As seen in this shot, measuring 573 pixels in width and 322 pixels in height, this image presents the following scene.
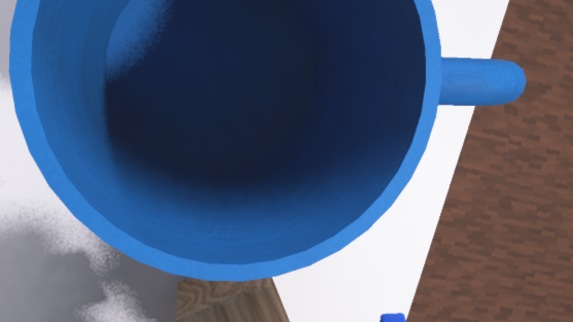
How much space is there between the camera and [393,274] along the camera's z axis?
19.1cm

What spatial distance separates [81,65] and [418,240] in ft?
0.425

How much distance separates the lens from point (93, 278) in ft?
0.557

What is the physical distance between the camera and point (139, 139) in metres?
0.161

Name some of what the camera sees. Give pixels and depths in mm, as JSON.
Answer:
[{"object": "cube", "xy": [233, 312], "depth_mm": 150}, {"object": "mug", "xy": [235, 108], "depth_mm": 165}]

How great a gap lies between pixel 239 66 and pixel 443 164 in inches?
3.21

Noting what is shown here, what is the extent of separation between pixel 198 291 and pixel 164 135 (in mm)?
50

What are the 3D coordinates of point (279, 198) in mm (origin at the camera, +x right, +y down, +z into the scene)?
(-2, 9, 126)

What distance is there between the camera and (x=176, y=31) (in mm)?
158

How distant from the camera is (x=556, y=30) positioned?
1.018 m

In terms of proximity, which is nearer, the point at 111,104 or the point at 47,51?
the point at 47,51

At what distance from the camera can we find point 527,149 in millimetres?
1051

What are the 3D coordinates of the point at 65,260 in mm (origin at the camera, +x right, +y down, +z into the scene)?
(-70, 32, 167)

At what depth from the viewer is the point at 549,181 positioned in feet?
3.526

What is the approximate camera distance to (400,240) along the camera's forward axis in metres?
0.189

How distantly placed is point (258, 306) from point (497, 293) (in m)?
1.076
